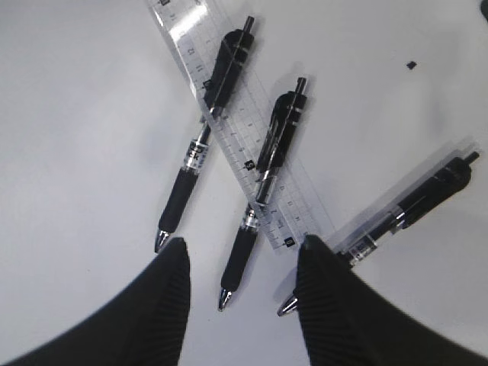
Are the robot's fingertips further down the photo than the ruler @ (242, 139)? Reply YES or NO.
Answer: YES
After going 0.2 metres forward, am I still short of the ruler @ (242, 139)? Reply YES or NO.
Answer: NO
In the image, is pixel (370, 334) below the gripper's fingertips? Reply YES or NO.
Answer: YES
